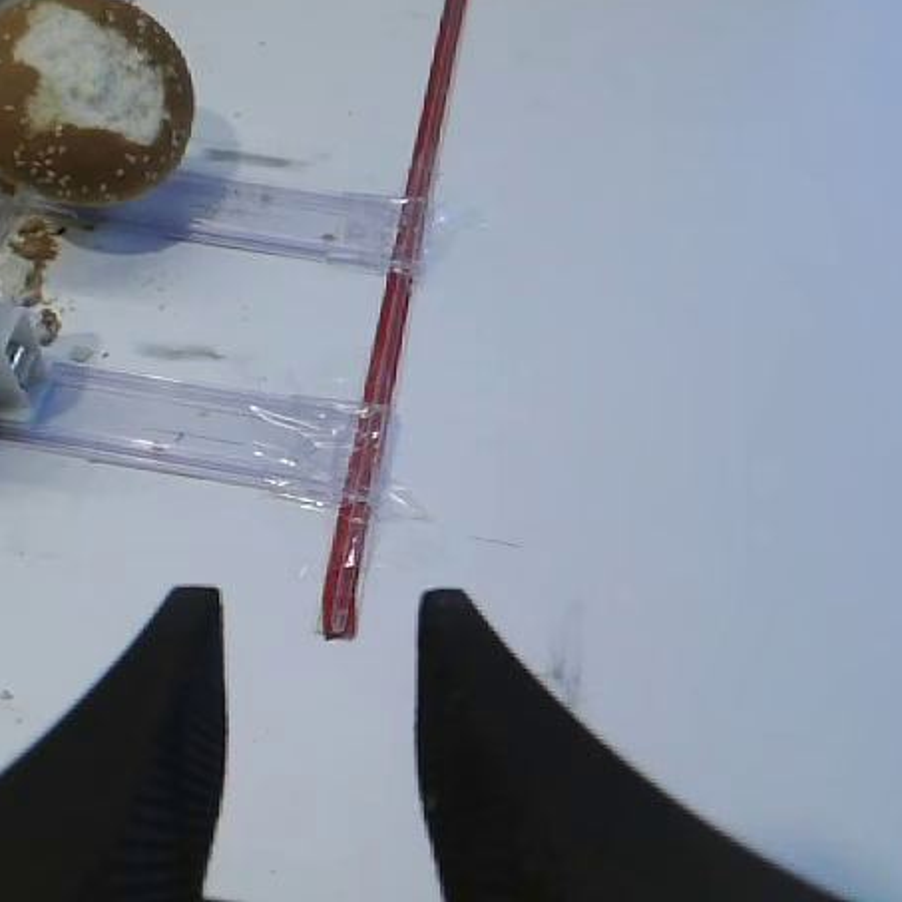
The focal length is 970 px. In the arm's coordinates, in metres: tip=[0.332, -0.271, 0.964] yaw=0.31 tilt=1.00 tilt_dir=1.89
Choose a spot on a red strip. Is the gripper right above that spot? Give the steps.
Red strip: pixel (345, 564)
Going straight down, the gripper lands at: (324, 892)
Error right in the picture ≈ 0.007 m
Error up in the picture ≈ 0.094 m
Picture right, in the arm's axes = (cos(yaw), sin(yaw)) = (cos(0.31), sin(0.31)) = (0.952, 0.305)
Picture up, in the arm's axes = (-sin(yaw), cos(yaw)) = (-0.305, 0.952)
Move = error right · picture right + error up · picture up = 0.007 · (0.952, 0.305) + 0.094 · (-0.305, 0.952) = (-0.022, 0.092) m
Target = tip + move = (0.332, -0.271) + (-0.022, 0.092) = (0.310, -0.179) m
Distance to move = √((-0.022)² + 0.092²) = 0.095 m
Lined up (within 0.02 m)? 0.095 ≥ 0.02, so no
